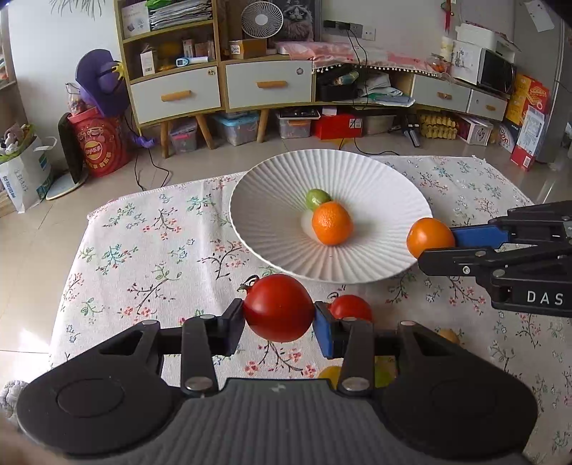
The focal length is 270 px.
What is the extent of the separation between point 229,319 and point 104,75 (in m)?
1.168

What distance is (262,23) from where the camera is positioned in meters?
0.819

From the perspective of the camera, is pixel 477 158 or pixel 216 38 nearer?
pixel 477 158

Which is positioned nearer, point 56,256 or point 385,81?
point 56,256

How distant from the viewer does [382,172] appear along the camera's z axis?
29.9 cm

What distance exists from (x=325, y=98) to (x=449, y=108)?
2.513 ft

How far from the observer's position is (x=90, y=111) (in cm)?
81.3

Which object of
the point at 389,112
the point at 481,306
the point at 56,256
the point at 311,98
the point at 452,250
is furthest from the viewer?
the point at 389,112

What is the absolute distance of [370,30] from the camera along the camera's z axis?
39.71 inches

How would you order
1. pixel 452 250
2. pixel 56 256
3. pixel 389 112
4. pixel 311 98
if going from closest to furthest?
pixel 452 250 < pixel 56 256 < pixel 311 98 < pixel 389 112

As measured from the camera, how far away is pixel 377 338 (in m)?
0.095

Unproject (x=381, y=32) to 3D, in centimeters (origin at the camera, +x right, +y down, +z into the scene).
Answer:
(56.2, -114.7, 101.2)

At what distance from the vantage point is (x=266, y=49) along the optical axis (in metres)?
0.889

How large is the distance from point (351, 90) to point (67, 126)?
1.264 m

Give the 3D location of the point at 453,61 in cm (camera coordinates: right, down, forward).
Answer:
(107.2, -111.5, 105.9)

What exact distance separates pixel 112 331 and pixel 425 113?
1.611 meters

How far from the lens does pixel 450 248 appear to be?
13.9cm

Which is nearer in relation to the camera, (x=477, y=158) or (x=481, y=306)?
(x=481, y=306)

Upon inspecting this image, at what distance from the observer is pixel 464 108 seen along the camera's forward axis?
1.118m

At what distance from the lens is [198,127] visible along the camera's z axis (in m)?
1.058

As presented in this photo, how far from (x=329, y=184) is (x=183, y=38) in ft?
3.457

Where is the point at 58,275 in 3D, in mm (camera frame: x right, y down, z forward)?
(-725, 101, 654)

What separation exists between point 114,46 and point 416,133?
1.526 meters
